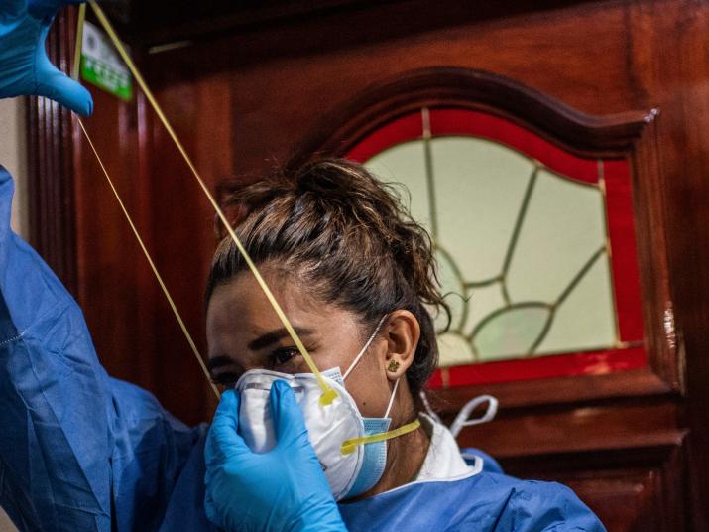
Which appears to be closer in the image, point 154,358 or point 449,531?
point 449,531

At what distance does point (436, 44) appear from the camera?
1724 mm

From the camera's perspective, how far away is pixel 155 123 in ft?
5.97

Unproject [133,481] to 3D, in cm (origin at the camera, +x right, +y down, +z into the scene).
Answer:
(-30, 30, 123)

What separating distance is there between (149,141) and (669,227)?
989 millimetres

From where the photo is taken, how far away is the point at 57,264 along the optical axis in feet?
5.23

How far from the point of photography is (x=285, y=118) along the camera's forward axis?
70.2 inches

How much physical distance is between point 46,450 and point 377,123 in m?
0.90

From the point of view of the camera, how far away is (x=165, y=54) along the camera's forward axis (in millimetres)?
1831

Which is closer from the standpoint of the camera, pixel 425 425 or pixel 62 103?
pixel 62 103

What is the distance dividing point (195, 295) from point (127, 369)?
0.19 meters

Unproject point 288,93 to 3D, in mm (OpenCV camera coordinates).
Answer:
(-130, -336, 1787)

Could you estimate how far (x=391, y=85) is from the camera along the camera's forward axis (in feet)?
5.61

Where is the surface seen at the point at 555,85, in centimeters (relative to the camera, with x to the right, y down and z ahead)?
(36, -33, 168)

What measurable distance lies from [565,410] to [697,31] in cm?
70

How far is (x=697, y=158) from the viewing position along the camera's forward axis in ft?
5.27

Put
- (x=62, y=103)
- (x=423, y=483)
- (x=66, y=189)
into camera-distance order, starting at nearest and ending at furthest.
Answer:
1. (x=62, y=103)
2. (x=423, y=483)
3. (x=66, y=189)

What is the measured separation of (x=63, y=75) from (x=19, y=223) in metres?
0.64

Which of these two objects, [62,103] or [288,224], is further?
[288,224]

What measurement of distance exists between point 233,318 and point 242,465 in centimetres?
23

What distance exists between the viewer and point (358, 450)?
1219 millimetres

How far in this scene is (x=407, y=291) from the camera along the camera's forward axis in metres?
1.39

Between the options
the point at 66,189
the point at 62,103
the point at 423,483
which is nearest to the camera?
the point at 62,103
